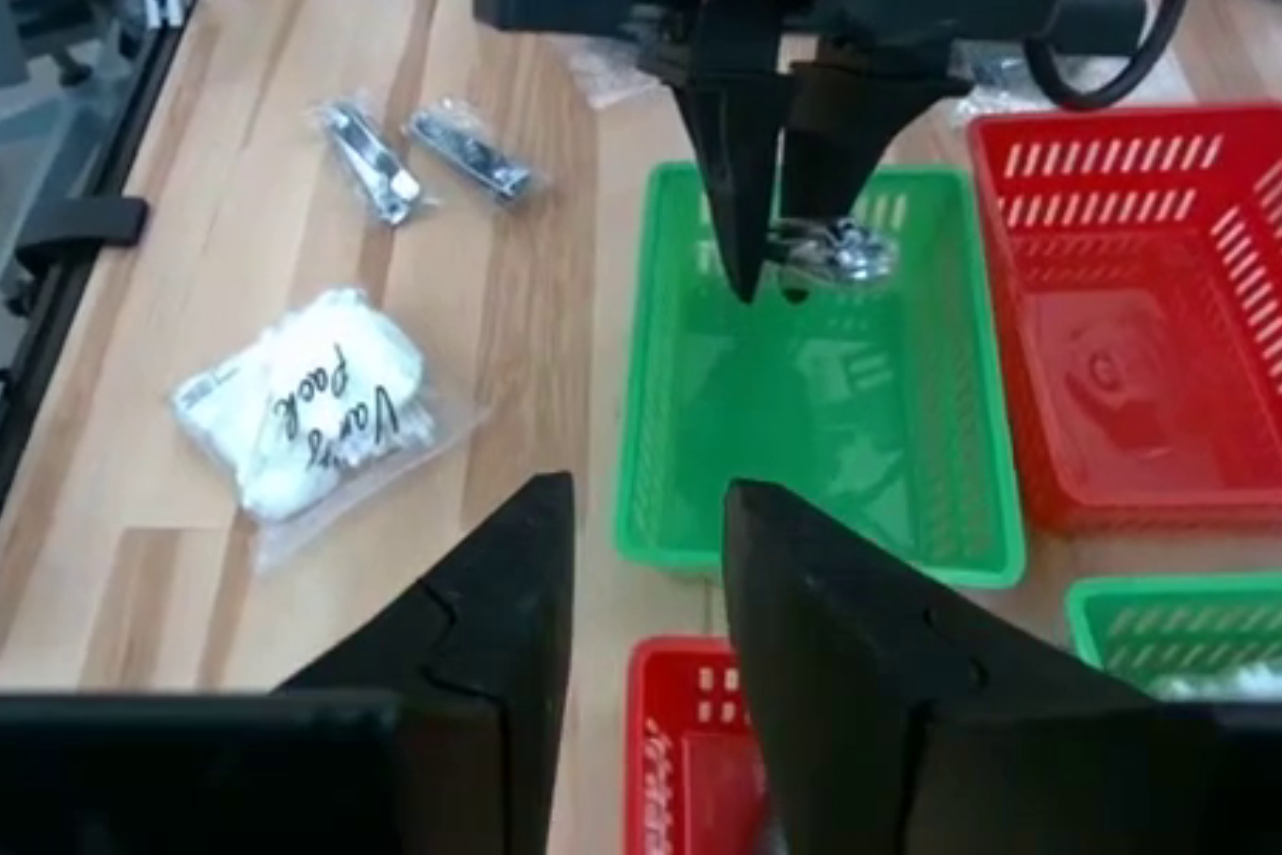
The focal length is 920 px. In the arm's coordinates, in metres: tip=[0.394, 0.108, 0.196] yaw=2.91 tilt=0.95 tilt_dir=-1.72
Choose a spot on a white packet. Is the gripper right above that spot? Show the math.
White packet: pixel (312, 403)
Where the gripper would land: (672, 772)
Error right in the image: about -0.124 m
Error up in the image: about 0.127 m
Image right, in the arm's axes = (cos(yaw), sin(yaw)) = (cos(2.91), sin(2.91)) = (-0.973, 0.230)
Image up, in the arm's axes = (-sin(yaw), cos(yaw)) = (-0.230, -0.973)
Move = error right * image right + error up * image up = -0.124 * (-0.973, 0.230) + 0.127 * (-0.230, -0.973) = (0.091, -0.152) m
Goal = tip + move = (0.394, 0.108) + (0.091, -0.152) = (0.485, -0.044) m
Length of the move = sqrt(0.091^2 + (-0.152)^2) = 0.177 m
Lined up (within 0.02 m)? 0.177 >= 0.02, so no
